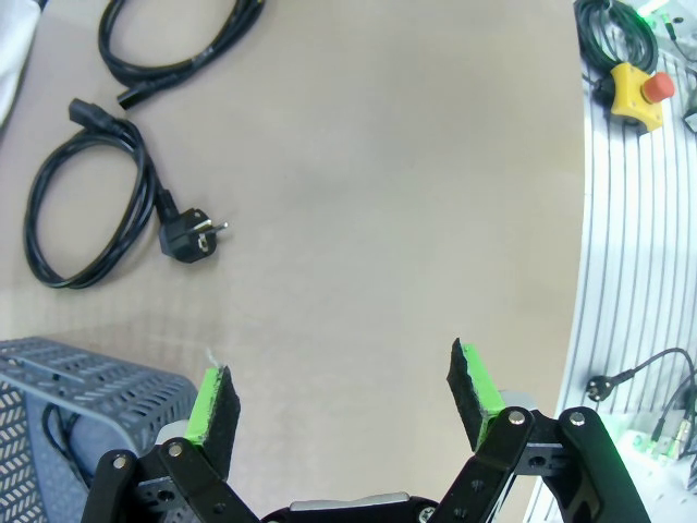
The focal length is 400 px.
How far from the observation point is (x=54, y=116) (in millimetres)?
293

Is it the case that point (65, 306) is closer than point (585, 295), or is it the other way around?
point (65, 306)

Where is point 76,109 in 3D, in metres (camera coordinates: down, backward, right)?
(-0.133, -0.258, -0.230)

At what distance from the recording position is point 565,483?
0.267ft

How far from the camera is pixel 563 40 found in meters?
0.301

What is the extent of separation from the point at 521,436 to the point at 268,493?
11.21 inches

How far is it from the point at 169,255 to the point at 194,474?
22.5cm

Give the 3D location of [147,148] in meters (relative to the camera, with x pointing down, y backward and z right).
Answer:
(-0.100, -0.295, -0.171)

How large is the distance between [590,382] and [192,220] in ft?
1.578

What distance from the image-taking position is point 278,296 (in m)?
0.297

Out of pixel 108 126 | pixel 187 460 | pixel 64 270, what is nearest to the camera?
pixel 187 460

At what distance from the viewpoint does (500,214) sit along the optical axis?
0.299 m

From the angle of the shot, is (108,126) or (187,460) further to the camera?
(108,126)

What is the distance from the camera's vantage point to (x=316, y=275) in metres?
0.297

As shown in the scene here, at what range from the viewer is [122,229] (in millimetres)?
272

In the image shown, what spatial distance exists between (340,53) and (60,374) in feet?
1.082

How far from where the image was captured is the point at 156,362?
296 mm

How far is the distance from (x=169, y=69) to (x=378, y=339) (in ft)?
0.931

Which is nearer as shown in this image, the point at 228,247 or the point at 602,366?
the point at 228,247

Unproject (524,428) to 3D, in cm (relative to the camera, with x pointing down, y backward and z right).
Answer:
(4.0, -8.5, 4.3)

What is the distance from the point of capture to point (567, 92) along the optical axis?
0.986ft

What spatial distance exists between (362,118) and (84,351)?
1.020 ft

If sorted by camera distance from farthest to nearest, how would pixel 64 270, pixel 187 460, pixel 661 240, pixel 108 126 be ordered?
pixel 661 240
pixel 64 270
pixel 108 126
pixel 187 460
